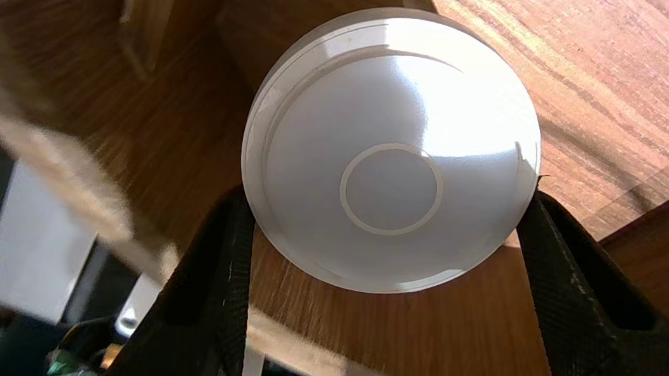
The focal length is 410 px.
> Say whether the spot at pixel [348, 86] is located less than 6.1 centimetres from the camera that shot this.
Nope.
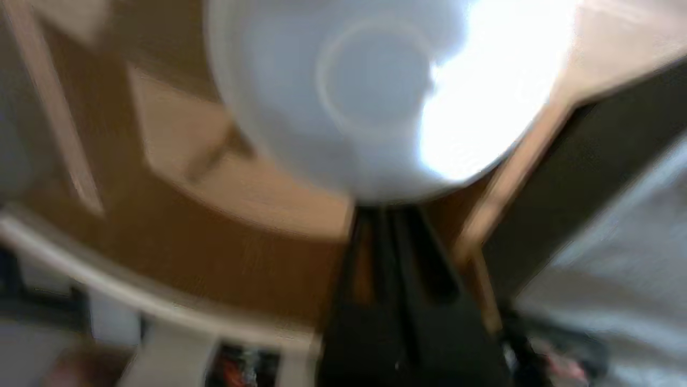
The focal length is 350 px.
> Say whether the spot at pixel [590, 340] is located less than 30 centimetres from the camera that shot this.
Nope.
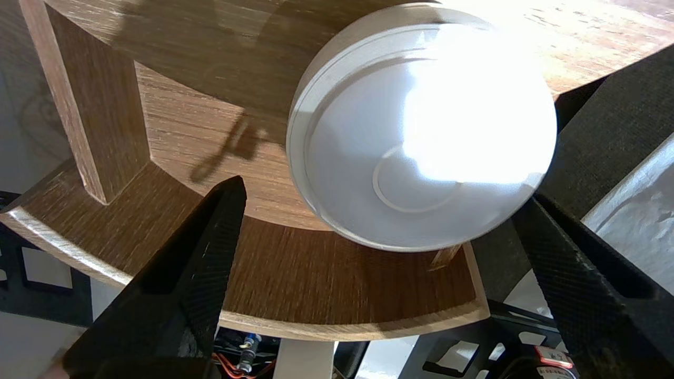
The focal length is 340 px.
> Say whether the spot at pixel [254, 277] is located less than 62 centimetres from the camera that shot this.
Yep.
